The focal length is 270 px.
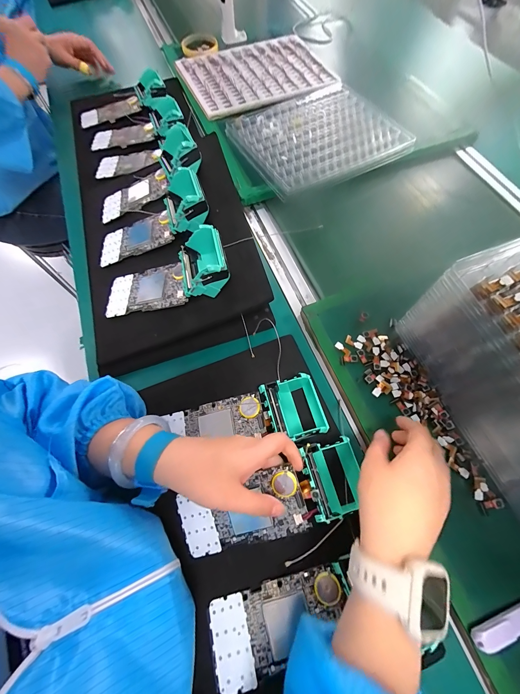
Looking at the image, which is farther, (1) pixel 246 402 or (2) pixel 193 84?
(2) pixel 193 84

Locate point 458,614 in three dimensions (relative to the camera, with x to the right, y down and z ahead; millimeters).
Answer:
(187, 253, 258)

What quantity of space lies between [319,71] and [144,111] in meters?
0.42

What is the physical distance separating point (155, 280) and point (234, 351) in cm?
14.6

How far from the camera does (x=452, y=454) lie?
0.30 metres

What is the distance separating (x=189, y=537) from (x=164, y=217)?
42.0cm

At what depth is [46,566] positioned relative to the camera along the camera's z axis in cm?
18.4

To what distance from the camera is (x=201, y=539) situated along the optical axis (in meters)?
0.28

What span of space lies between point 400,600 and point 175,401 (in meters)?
0.31

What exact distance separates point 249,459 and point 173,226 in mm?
305

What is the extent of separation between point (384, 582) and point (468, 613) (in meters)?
0.16

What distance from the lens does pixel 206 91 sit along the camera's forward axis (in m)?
0.62

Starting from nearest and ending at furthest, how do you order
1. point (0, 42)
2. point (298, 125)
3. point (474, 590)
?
point (474, 590)
point (298, 125)
point (0, 42)

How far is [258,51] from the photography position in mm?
694

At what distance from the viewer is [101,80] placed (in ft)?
2.42

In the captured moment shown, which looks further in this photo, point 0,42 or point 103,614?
point 0,42

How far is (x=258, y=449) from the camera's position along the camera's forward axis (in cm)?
25.0

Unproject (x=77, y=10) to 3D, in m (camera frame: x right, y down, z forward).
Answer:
(-0.731, -1.348, 1.091)

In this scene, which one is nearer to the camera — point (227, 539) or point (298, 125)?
point (227, 539)

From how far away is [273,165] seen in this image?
485 millimetres

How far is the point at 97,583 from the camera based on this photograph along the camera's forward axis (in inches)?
7.92

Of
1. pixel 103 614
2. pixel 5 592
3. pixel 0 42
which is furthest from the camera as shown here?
pixel 0 42

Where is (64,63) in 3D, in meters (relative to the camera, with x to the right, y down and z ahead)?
(-0.493, -0.716, 0.687)
